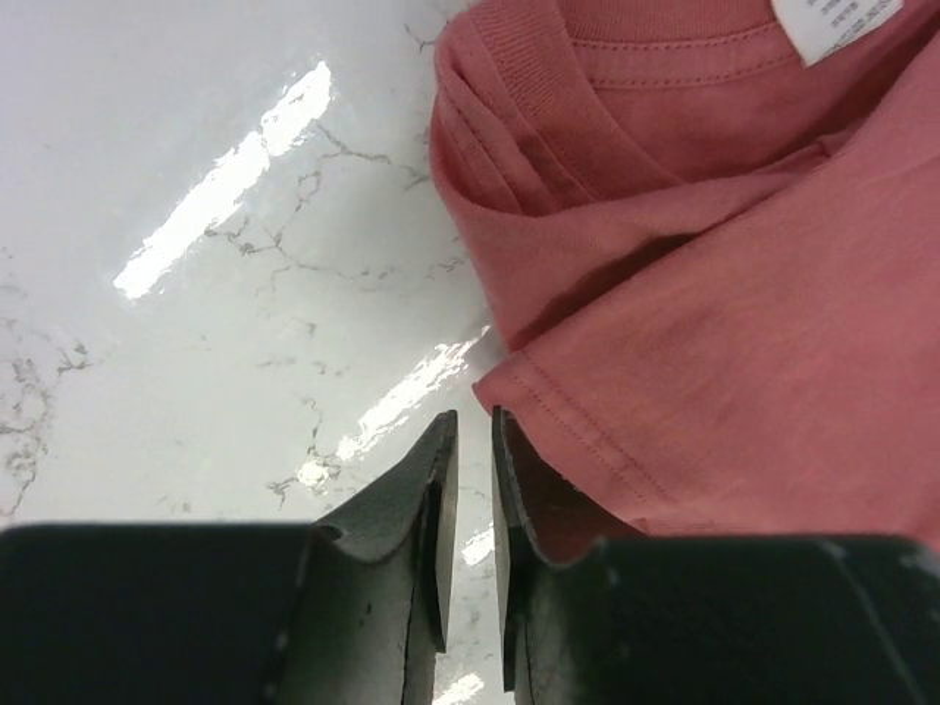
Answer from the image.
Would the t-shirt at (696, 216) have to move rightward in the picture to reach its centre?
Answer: No
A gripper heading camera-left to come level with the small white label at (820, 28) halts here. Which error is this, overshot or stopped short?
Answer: Overshot
